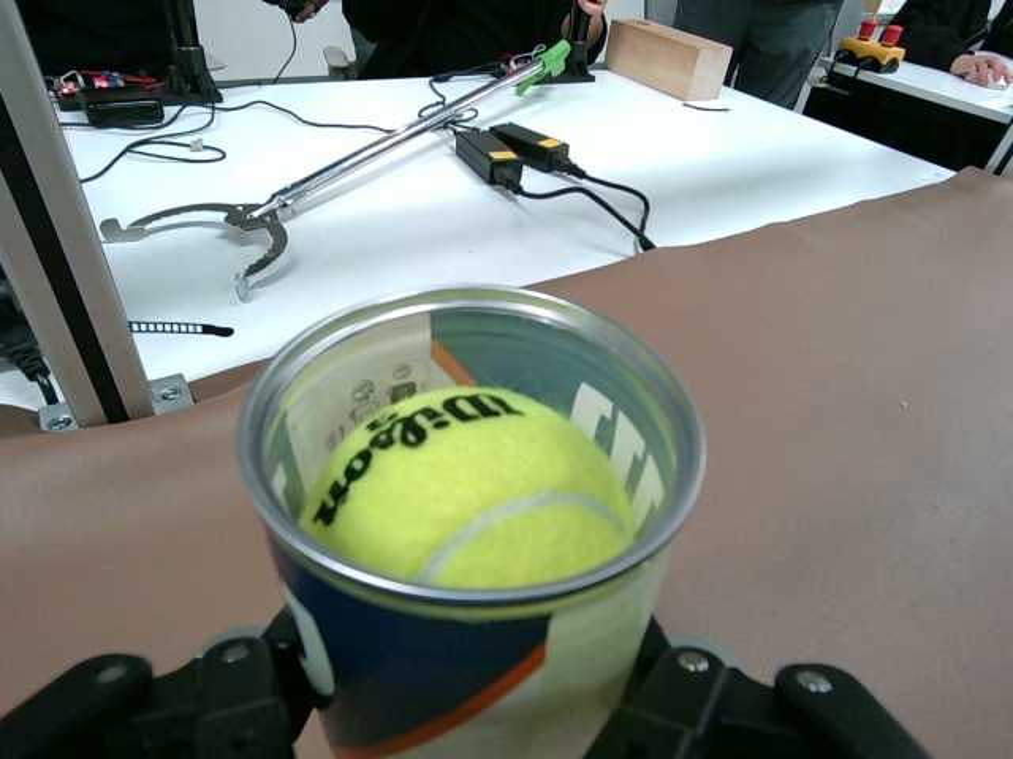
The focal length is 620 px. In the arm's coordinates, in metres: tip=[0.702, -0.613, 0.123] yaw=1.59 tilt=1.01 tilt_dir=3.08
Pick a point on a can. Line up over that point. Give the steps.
Can: pixel (477, 634)
Going straight down, the gripper lands at: (472, 617)
Gap right in the picture ≈ -0.002 m
Gap up in the picture ≈ -0.043 m
Picture right, in the arm's axes = (cos(yaw), sin(yaw)) = (cos(1.59), sin(1.59)) = (-0.019, 1.000)
Picture up, in the arm's axes = (-sin(yaw), cos(yaw)) = (-1.000, -0.019)
Move = gap right · picture right + gap up · picture up = -0.002 · (-0.019, 1.000) + (-0.043) · (-1.000, -0.019) = (0.043, -0.001) m
New position = tip + move = (0.702, -0.613) + (0.043, -0.001) = (0.745, -0.614) m
Distance to move = √(0.043² + (-0.001)²) = 0.043 m
Lined up to begin with (within 0.02 m)? 0.043 ≥ 0.02, so no
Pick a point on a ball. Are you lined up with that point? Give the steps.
Ball: pixel (477, 492)
Going straight down, the gripper lands at: (472, 617)
Gap right in the picture ≈ -0.003 m
Gap up in the picture ≈ -0.010 m, after correcting for the viewing angle (in raw pixels, the point is above the landing spot)
Picture right, in the arm's axes = (cos(yaw), sin(yaw)) = (cos(1.59), sin(1.59)) = (-0.019, 1.000)
Picture up, in the arm's axes = (-sin(yaw), cos(yaw)) = (-1.000, -0.019)
Move = gap right · picture right + gap up · picture up = -0.003 · (-0.019, 1.000) + (-0.010) · (-1.000, -0.019) = (0.010, -0.003) m
New position = tip + move = (0.702, -0.613) + (0.010, -0.003) = (0.712, -0.616) m
Distance to move = √(0.010² + (-0.003)²) = 0.010 m
Lined up (within 0.02 m)? 0.010 < 0.02, so yes
